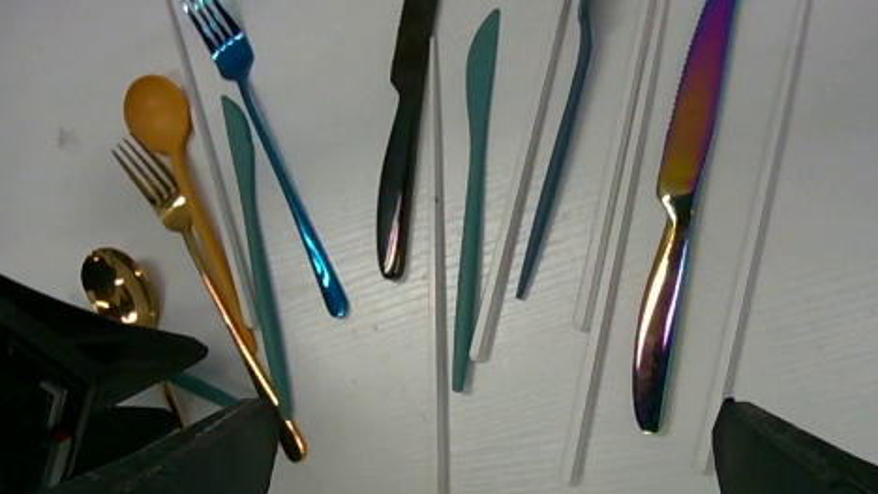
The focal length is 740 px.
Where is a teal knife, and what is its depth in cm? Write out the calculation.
Position in the image: (481, 62)
Edges: (455, 391), (485, 19)
Size in the image = √((485 − 455)² + (391 − 19)²) = 373 px
Real size ≈ 18.3 cm
Depth = focal length × real size ÷ size in the image = 740 × 18.3 ÷ 373 = 36.3 cm
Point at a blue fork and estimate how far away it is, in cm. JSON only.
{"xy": [226, 42], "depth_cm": 41.4}
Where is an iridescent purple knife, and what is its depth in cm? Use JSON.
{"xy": [693, 123], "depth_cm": 31.9}
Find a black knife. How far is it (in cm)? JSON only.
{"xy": [409, 66], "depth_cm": 37.3}
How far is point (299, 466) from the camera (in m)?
0.372
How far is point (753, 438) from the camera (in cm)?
12.4
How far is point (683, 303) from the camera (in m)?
0.315
